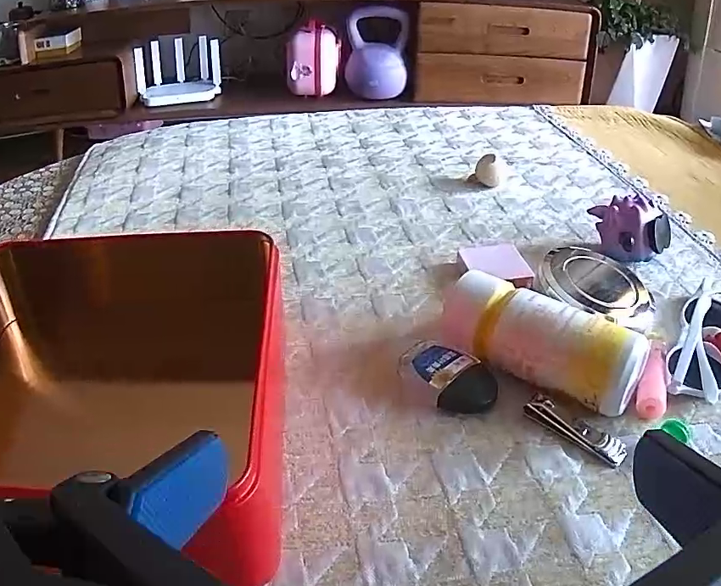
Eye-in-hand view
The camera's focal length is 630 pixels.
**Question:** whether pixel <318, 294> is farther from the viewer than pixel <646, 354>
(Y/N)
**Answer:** Y

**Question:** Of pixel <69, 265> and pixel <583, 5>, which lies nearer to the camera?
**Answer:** pixel <69, 265>

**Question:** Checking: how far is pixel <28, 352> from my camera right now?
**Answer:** 354 millimeters

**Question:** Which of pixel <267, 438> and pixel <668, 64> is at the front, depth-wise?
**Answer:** pixel <267, 438>

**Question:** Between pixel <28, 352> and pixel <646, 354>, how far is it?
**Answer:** 356 millimeters

